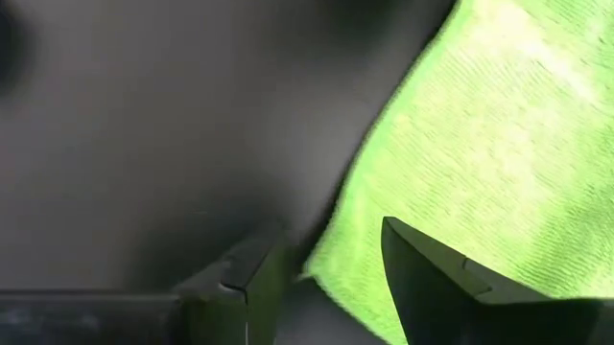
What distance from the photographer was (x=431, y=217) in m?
0.135

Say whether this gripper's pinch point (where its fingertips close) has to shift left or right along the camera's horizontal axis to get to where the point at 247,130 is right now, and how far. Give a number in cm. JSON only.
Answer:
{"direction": "left", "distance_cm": 3.5}

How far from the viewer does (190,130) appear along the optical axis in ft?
0.431

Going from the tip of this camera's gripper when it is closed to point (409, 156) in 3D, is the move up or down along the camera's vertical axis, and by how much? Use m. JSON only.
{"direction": "up", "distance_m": 0.026}

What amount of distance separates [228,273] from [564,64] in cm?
17.5

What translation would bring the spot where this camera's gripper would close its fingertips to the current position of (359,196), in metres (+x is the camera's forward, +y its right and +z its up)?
(0.025, 0.012, 0.009)

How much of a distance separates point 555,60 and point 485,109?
0.043m

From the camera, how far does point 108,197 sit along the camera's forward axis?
12.4cm

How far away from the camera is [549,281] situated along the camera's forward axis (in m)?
0.139

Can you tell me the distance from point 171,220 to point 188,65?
0.219 feet

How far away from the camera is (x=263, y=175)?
0.435 feet

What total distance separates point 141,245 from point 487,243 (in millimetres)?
146

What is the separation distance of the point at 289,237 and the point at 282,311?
0.030m

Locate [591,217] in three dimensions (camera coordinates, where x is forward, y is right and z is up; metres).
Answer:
(0.142, 0.132, -0.020)

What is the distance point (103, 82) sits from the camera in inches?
5.10

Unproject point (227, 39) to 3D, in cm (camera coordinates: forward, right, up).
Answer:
(13.8, -3.5, 6.0)

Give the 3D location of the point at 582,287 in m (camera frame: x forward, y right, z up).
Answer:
(0.139, 0.125, -0.051)

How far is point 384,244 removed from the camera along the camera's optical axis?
104 millimetres

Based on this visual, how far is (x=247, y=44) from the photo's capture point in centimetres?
13.9

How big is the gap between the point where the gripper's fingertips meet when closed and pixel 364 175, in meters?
0.034

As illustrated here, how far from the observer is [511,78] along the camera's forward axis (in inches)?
5.61

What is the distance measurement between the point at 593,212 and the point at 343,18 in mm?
146
